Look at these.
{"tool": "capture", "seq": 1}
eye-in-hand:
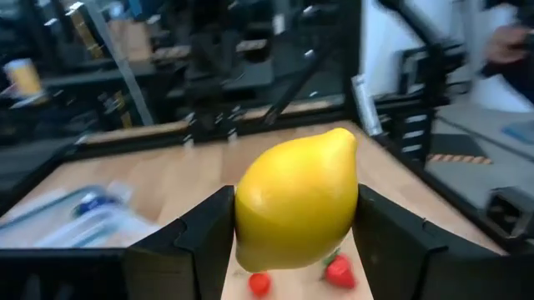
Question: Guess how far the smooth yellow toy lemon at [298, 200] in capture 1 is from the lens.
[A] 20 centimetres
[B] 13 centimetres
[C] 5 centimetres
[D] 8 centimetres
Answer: D

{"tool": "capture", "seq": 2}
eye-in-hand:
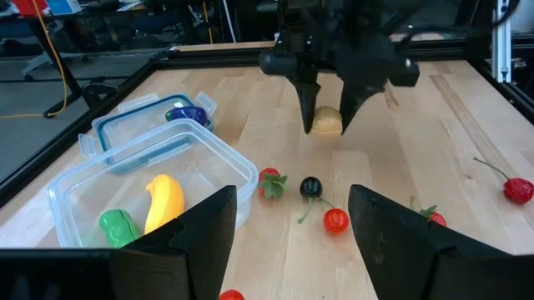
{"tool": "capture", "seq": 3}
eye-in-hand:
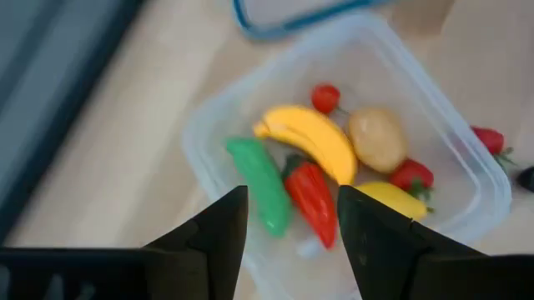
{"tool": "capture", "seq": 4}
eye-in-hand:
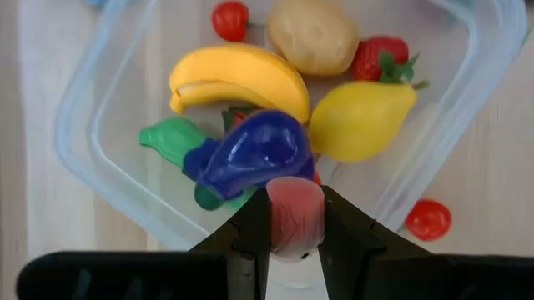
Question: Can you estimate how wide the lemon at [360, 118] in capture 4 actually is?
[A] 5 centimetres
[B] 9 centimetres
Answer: A

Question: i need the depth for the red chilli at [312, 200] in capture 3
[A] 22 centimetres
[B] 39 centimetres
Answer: A

